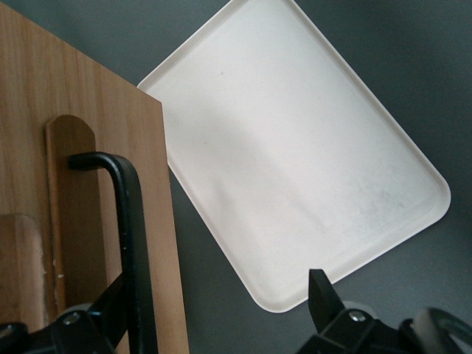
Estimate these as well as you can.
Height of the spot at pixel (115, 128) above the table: 21.1 cm
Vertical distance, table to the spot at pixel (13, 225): 28.3 cm
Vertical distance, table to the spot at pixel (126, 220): 27.0 cm
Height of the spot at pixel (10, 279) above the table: 28.5 cm
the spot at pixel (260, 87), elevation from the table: 0.0 cm
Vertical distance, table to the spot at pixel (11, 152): 28.2 cm
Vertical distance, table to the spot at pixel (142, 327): 27.1 cm
